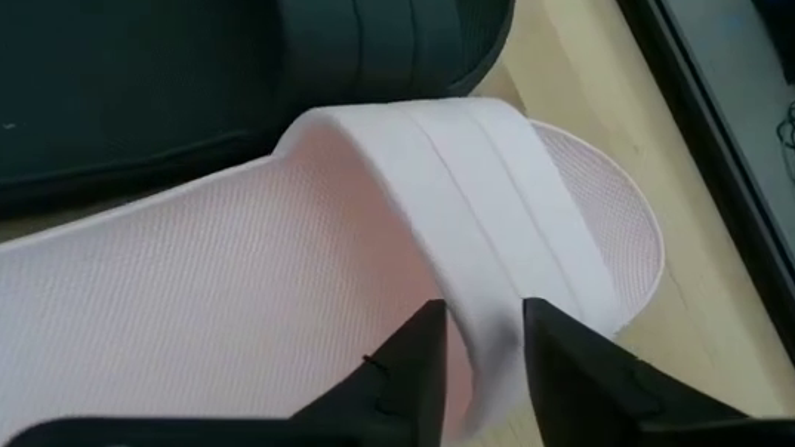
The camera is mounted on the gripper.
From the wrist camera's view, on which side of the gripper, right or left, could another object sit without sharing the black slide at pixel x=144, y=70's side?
right
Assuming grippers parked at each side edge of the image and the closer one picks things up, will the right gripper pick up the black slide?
no
